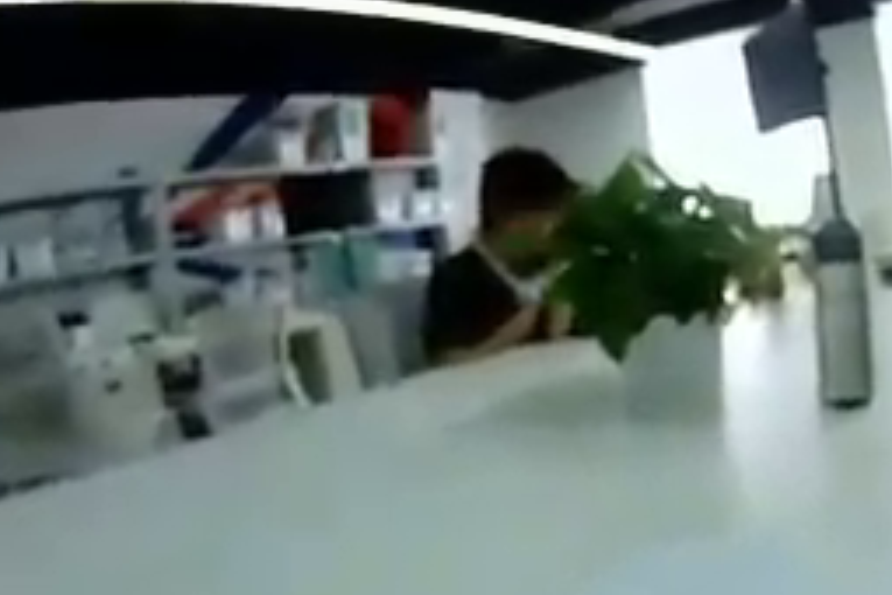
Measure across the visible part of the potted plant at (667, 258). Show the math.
True size ≈ 25.6 cm
Opposite edges: (616, 358), (704, 187)
Size in the image = √((704 - 616)² + (358 - 187)²) = 192 px
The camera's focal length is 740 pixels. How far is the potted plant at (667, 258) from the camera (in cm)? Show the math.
Depth = focal length · true size / size in the image = 740 · 25.6 / 192 = 98.7 cm
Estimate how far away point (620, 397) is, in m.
1.12
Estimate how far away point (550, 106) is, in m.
6.61
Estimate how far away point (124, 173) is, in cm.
464.5
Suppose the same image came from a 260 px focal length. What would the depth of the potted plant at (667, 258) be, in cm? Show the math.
Depth = focal length · true size / size in the image = 260 · 25.6 / 192 = 34.7 cm
